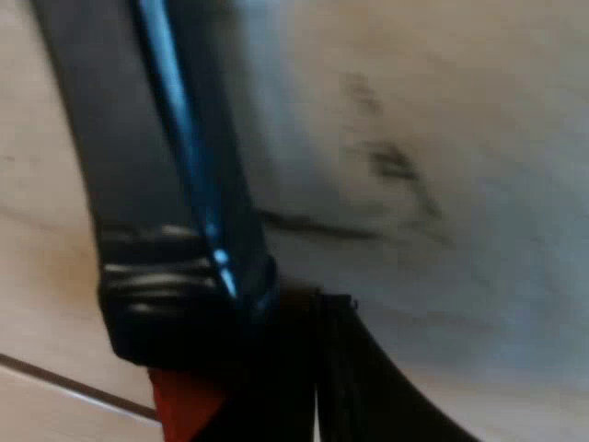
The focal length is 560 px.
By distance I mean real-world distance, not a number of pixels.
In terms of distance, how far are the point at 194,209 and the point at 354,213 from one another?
3.5 cm

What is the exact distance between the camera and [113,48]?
81mm

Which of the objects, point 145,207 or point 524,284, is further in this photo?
point 524,284

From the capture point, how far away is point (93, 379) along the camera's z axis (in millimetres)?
142

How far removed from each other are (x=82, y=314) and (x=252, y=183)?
0.055m

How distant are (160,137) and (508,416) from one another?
0.103 m

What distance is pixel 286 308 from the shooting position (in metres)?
0.124

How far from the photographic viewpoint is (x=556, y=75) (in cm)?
9.3

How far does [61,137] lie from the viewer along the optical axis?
0.356 ft

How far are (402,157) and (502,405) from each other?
67 mm

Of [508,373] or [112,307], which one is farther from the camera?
[508,373]

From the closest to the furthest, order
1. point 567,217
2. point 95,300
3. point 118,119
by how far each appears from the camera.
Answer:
1. point 118,119
2. point 567,217
3. point 95,300

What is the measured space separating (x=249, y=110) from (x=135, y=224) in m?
0.029

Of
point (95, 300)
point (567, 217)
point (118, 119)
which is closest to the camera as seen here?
point (118, 119)

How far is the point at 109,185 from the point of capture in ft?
0.293

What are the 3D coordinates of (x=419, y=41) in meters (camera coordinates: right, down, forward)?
(0.019, -0.031, 0.093)

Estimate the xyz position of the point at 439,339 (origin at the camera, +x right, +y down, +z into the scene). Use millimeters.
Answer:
(30, 24, 124)

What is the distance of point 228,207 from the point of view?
92 mm

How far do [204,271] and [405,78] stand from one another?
1.84 inches

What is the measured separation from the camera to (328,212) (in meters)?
0.111

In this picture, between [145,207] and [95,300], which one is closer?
[145,207]

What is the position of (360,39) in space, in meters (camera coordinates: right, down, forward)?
(0.010, -0.032, 0.093)

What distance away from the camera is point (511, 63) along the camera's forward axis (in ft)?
0.305
